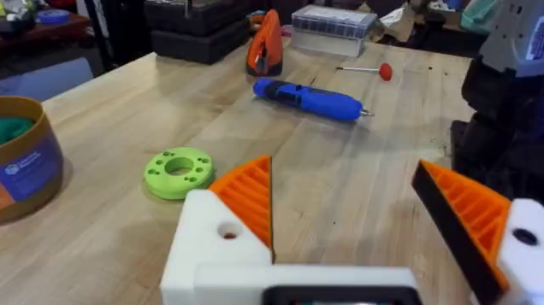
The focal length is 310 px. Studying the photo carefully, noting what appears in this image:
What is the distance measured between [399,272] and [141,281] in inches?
10.76

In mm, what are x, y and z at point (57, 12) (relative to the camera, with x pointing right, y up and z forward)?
(-965, 631, 1401)

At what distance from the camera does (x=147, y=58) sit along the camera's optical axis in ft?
2.500

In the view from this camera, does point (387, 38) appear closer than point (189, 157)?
No

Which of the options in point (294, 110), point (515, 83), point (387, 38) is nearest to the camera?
point (515, 83)

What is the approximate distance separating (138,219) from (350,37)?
652 mm

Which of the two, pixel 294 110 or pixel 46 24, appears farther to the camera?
pixel 46 24

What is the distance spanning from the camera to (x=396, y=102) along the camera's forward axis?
24.40 inches

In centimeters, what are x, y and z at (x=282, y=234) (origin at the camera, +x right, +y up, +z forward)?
(1.2, -9.3, 35.1)

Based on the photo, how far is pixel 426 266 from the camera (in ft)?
1.066

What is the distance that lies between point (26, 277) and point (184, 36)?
572 millimetres

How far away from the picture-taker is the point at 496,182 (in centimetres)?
40.9

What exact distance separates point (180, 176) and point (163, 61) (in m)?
0.453

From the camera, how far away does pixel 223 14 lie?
74.4 cm

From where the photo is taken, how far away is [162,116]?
547 mm

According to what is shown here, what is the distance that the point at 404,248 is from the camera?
1.124ft

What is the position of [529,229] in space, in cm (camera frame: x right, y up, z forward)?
(11.7, -3.5, 14.3)

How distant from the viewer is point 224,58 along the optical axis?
30.67 inches

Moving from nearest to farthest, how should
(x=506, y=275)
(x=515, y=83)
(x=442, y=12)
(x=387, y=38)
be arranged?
(x=506, y=275)
(x=515, y=83)
(x=387, y=38)
(x=442, y=12)

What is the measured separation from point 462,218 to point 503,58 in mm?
289

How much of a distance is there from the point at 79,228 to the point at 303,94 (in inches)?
15.24

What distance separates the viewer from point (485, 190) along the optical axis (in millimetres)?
167

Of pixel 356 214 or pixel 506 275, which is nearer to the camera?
pixel 506 275
